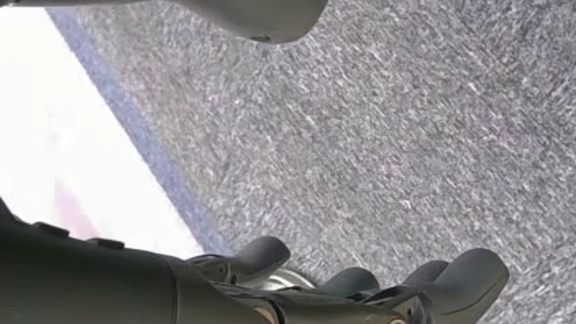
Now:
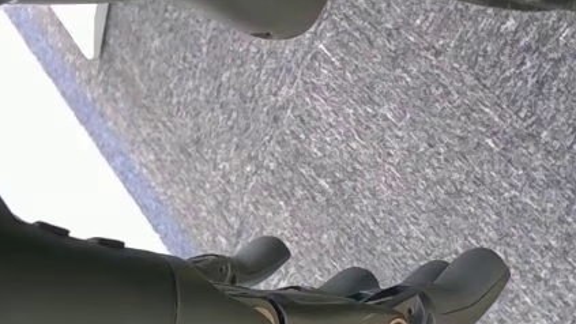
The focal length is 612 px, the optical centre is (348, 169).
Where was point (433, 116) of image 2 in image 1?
[419, 57]
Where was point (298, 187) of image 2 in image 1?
[285, 122]
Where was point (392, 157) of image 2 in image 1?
[377, 96]
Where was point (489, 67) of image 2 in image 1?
[476, 10]
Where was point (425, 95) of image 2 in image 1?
[412, 36]
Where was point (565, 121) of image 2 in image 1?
[546, 69]
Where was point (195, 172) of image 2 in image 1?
[184, 103]
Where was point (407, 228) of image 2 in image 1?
[389, 167]
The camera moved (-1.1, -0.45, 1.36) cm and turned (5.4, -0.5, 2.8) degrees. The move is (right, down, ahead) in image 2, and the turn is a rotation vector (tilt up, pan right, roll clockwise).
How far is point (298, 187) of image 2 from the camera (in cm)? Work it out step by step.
Same point in image 1: (285, 122)
Lens distortion: small
Corrected for the turn = (285, 122) rotated by (-5.4, 0.5, -2.8) degrees = (290, 183)
Parallax in x = 290 - 298 = -8 px, too small to triangulate
Estimated depth ~ 66.9 cm
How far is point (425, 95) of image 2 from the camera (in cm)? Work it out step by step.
Same point in image 1: (412, 36)
Lens distortion: small
Corrected for the turn = (412, 36) rotated by (-5.4, 0.5, -2.8) degrees = (411, 92)
Parallax in x = 411 - 425 = -14 px
Pixels from centre = 411 - 348 = 63 px
Depth = (focal length * move right - pixels from centre * move ahead) / parallax = (612 * (-1.1) - 63 * 1.36) / (-14) = (-673.2 - 85.68) / (-14) = -758.88 / (-14) = 54.2 cm
